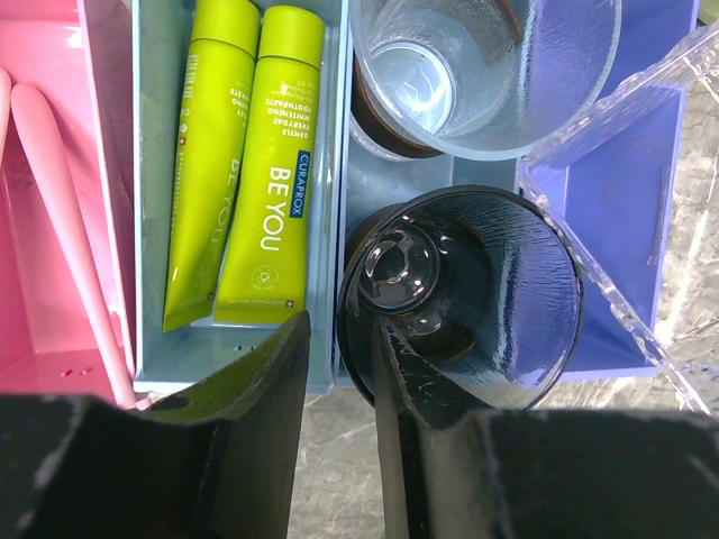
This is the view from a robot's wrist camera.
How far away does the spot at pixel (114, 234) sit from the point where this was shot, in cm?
The spot at pixel (114, 234) sits about 15.6 centimeters away.
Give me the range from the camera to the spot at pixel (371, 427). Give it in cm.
The depth is 26.5 centimeters.
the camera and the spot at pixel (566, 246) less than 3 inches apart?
nope
